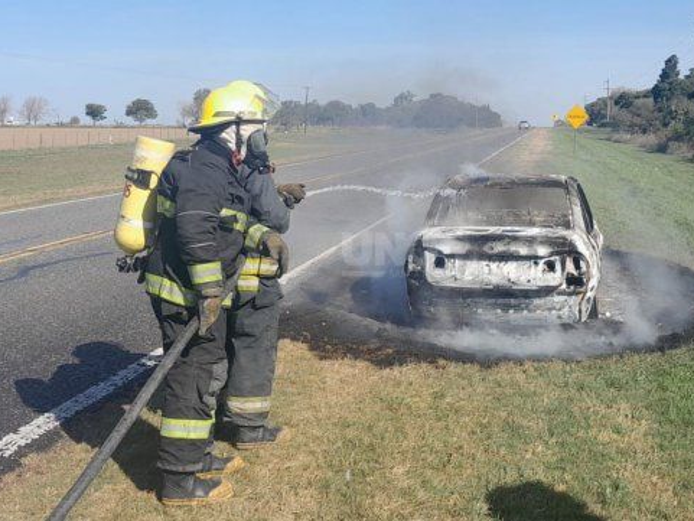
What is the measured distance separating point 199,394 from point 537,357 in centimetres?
303

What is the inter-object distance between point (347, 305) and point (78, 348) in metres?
2.64

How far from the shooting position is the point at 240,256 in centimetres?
401

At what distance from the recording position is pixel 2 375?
5380mm

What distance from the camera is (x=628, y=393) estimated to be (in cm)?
491

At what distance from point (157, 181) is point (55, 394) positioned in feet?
6.45

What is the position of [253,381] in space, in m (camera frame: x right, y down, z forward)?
(-0.53, 0.69, 4.23)

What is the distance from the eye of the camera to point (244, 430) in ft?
14.0

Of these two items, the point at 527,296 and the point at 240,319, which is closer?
the point at 240,319

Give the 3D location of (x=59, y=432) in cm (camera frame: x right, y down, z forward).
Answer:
(-169, 101, 447)

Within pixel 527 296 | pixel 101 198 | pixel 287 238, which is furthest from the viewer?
pixel 101 198

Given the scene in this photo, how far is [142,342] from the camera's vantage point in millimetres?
6157

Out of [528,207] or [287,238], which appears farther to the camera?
[287,238]

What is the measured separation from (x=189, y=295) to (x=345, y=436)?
128 cm

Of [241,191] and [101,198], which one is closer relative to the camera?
[241,191]

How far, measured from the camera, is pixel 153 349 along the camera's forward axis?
5.97 meters

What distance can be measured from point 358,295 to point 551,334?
94.0 inches

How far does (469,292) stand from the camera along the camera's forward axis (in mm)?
6111

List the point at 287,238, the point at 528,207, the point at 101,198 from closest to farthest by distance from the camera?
1. the point at 528,207
2. the point at 287,238
3. the point at 101,198

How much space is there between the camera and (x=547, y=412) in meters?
4.64

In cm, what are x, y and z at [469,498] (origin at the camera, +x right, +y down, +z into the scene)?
(61, 118, 365)

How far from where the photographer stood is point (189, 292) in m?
3.81

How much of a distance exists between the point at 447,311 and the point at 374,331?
0.73 metres
